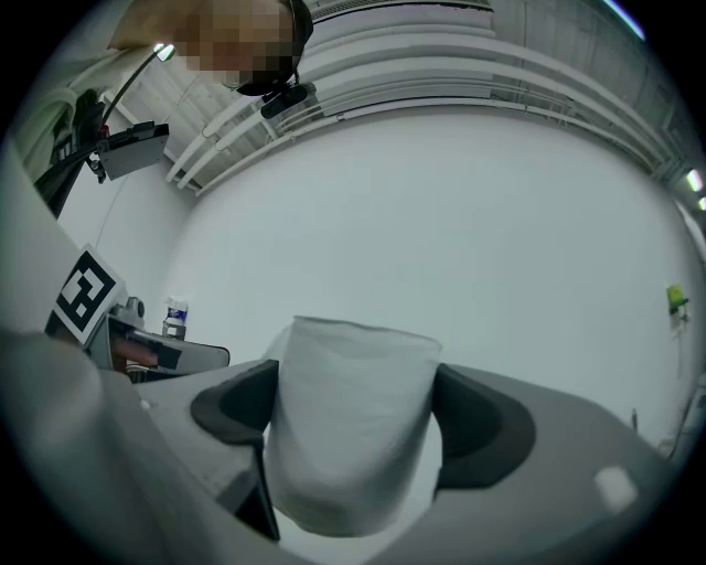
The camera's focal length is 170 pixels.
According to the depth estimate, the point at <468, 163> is 50.6 cm from the camera.
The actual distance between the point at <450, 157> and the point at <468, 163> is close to 8.3 cm.
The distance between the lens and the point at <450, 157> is 54.6 cm.
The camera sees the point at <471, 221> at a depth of 42.7 cm.
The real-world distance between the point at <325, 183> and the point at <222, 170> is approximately 198.0 cm.
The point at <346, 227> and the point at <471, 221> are 40.3 cm apart.
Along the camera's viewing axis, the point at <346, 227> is 56.0 cm out.
